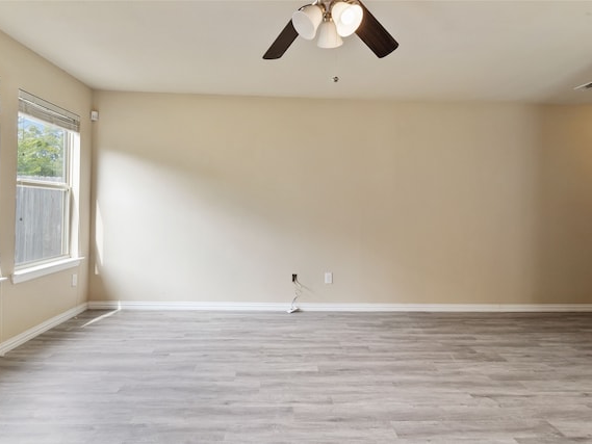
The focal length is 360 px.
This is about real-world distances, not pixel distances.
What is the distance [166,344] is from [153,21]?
2.55 metres

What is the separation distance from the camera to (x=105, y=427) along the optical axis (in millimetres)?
1911

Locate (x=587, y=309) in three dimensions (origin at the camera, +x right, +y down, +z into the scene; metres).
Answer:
(3.47, 1.04, 4.33)

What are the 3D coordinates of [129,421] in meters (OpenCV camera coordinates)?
(-0.92, 1.10, 1.97)

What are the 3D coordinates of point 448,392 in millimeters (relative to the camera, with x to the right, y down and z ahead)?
(991, 1107, 2344)

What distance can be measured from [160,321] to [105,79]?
258cm

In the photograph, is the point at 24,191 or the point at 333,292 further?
the point at 333,292

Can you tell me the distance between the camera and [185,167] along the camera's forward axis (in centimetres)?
416

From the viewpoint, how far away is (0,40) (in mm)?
2723

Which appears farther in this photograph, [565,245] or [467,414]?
[565,245]

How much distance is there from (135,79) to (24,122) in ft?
3.57

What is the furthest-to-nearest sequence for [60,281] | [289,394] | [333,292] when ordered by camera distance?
[333,292] → [60,281] → [289,394]

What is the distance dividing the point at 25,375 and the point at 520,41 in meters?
4.34

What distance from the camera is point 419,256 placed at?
169 inches

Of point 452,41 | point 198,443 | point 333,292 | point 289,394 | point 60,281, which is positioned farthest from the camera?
point 333,292

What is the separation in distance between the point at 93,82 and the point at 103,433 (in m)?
3.46

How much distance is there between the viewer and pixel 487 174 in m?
4.32

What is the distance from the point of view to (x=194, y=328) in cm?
356

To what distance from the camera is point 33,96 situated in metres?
3.12

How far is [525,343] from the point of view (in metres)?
3.25

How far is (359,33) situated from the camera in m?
2.01

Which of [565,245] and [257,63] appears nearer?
[257,63]

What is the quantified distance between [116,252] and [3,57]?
2130 mm
